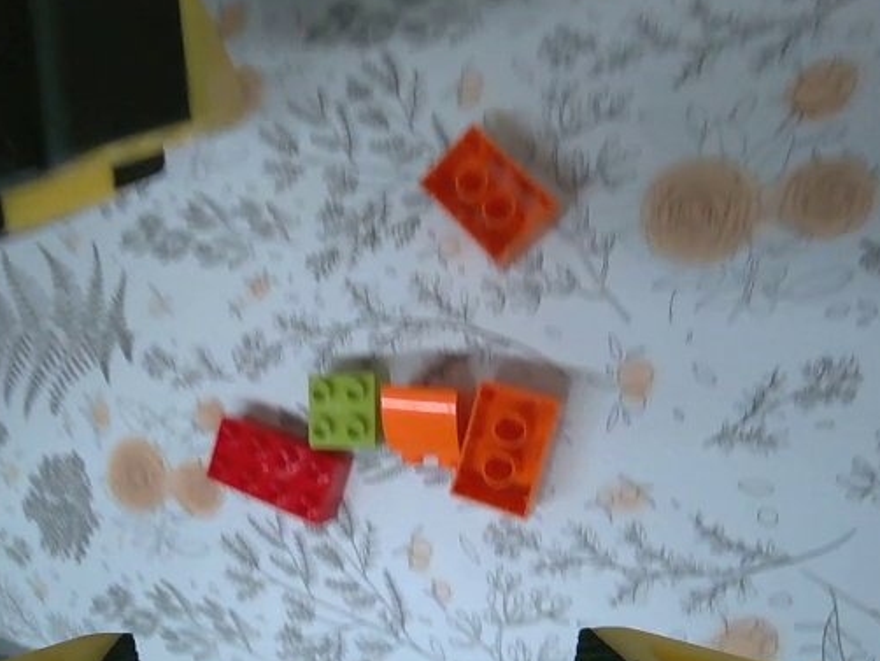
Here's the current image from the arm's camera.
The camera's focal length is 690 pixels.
How big is the red lego near (262, 461) along its longest side? Answer: roughly 2.5 in
How big is the orange brick near (507, 446) along its longest side? Answer: roughly 1.8 in
For my depth test, please say which of the red lego near (262, 461) and the orange brick near (507, 446) is the farther object. Answer: the red lego
